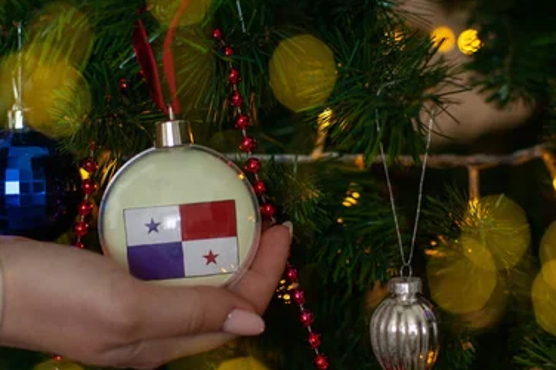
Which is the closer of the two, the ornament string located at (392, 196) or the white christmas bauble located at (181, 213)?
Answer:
The white christmas bauble.
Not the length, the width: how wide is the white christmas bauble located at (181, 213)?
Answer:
8.0 cm.
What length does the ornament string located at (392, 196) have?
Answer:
10.2 cm.
